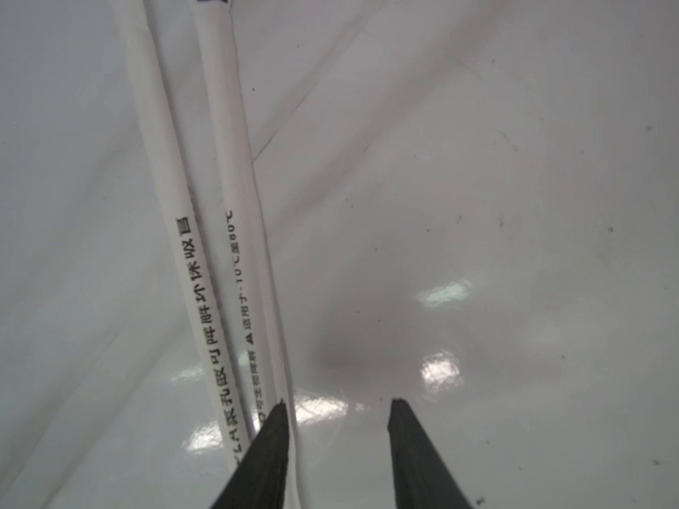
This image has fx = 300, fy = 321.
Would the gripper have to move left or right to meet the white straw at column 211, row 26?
left

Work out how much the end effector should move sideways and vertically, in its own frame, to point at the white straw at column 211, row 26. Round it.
4 centimetres left / 11 centimetres up

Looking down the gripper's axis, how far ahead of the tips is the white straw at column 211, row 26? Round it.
6 centimetres

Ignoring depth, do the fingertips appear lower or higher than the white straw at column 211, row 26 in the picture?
lower

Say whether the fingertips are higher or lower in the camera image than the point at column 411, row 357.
lower

